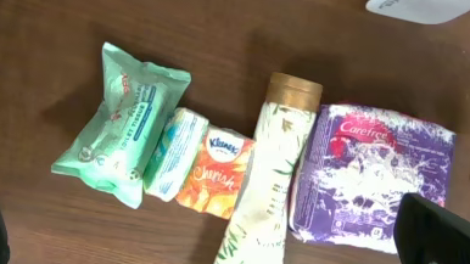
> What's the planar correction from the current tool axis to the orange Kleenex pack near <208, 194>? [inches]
right 0.2 in; down 6.7 in
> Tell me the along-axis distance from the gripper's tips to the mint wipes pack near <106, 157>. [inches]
about 7.4 in
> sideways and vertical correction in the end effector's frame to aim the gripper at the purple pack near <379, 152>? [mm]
right 150 mm; down 132 mm
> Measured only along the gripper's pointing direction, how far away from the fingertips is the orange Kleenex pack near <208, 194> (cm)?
about 19.5 cm
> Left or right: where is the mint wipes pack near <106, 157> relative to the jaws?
left
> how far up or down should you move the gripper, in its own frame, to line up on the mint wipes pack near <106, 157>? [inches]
down 4.9 in
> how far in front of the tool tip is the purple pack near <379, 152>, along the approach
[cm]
about 20.3 cm
